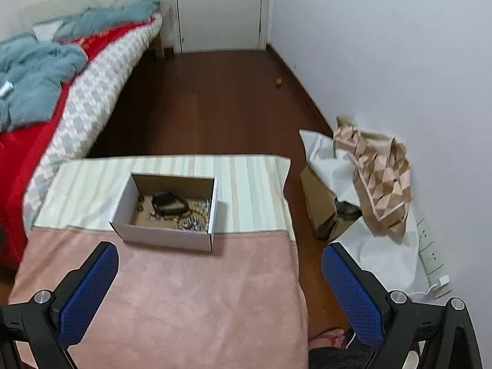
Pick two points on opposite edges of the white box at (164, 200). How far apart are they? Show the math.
Physical span ~ 13.9 cm
Opposite edges: (160, 246), (167, 175)
Span in the image = sqrt((167 - 160)**2 + (246 - 175)**2) = 71 px
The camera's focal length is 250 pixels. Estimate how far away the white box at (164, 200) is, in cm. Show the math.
Distance from the camera = focal length * physical span / span in the image = 250 * 13.9 / 71 = 48.9 cm
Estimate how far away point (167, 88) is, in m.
1.734
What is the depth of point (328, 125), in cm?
131.1
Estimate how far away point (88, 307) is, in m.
0.075
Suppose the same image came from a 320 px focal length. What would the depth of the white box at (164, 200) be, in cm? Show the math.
Distance from the camera = focal length * physical span / span in the image = 320 * 13.9 / 71 = 62.6 cm
